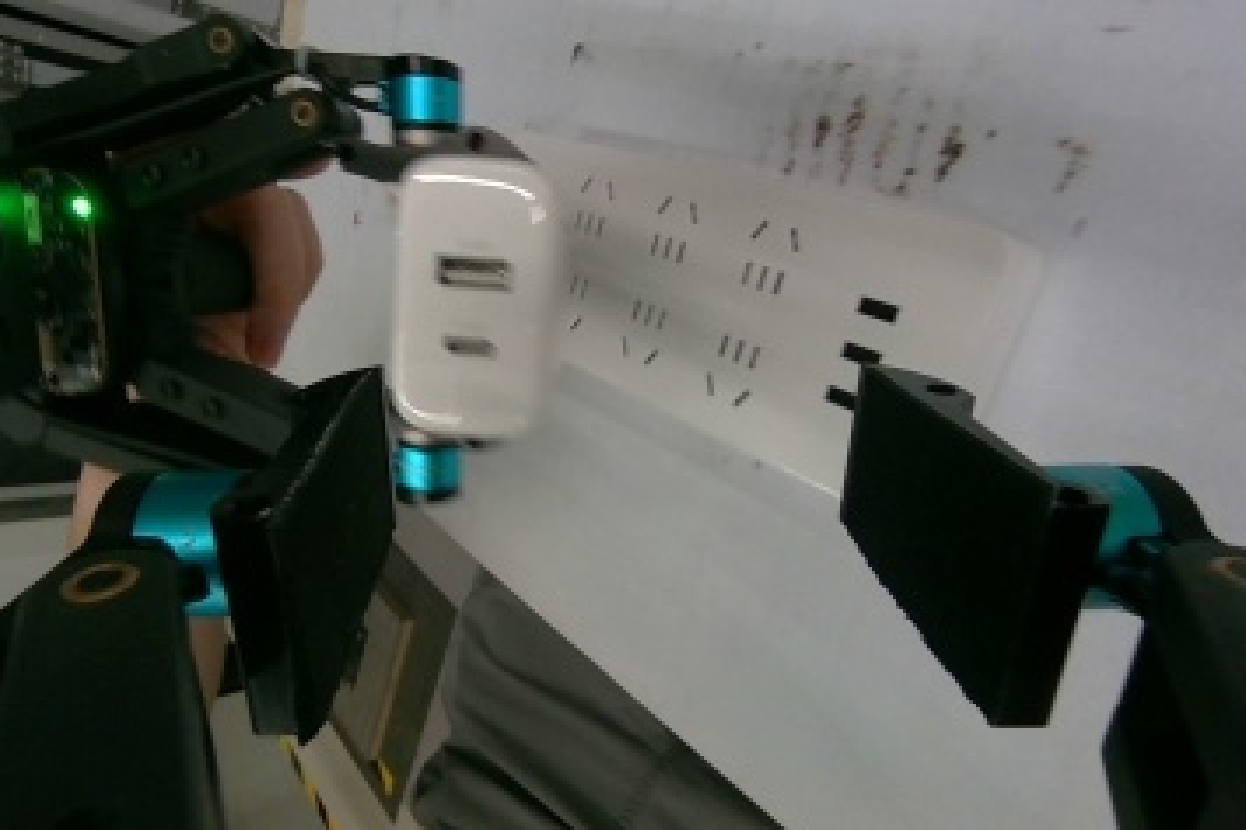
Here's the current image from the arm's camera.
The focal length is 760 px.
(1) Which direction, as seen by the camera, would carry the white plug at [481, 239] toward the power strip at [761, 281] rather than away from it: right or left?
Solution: Right.
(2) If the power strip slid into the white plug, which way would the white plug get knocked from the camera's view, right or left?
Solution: Left.
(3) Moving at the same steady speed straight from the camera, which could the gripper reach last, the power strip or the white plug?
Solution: The power strip.
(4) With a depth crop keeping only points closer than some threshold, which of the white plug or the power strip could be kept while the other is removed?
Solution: The white plug.
